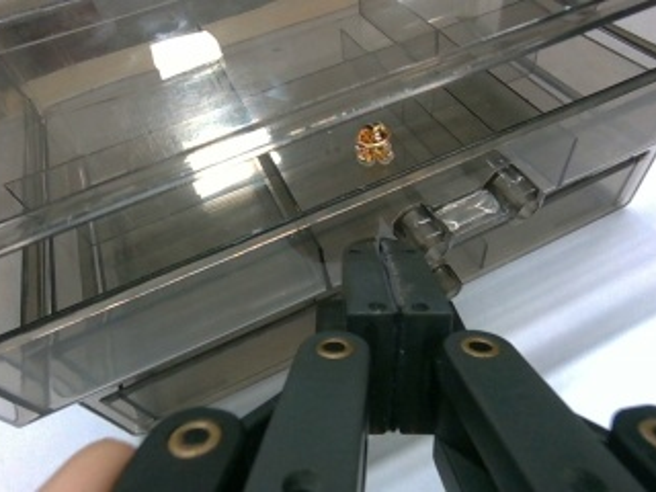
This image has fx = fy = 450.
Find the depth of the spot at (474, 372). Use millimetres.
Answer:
The camera is separated from the spot at (474, 372) by 64 millimetres.
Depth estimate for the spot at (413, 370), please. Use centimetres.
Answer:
The spot at (413, 370) is at a depth of 7.8 centimetres.
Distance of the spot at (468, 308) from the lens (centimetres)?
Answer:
From where the picture was taken, the spot at (468, 308) is about 18.7 centimetres away.
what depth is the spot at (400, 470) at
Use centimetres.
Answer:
From where the picture was taken, the spot at (400, 470) is about 15.3 centimetres away.
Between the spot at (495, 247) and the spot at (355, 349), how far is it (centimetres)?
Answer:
Straight-line distance, the spot at (355, 349) to the spot at (495, 247): 12.7 centimetres.
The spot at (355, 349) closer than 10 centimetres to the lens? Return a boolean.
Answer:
True
